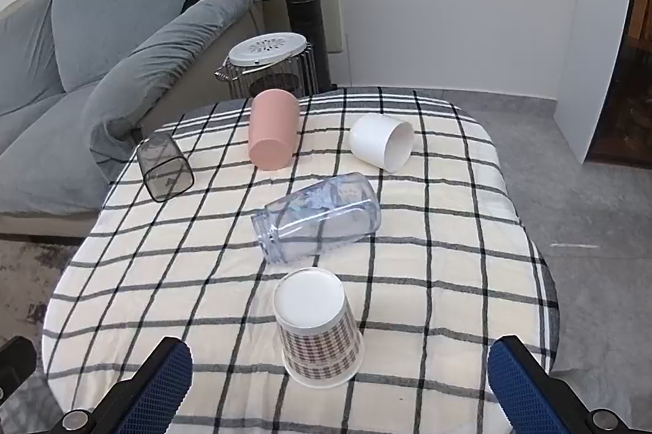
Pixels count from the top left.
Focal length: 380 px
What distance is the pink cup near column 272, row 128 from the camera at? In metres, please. 0.486m
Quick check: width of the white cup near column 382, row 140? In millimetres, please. 87mm
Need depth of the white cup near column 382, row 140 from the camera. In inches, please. 17.7in
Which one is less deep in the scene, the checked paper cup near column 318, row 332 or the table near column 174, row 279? the checked paper cup
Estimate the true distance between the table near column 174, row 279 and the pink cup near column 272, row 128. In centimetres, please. 23.2cm
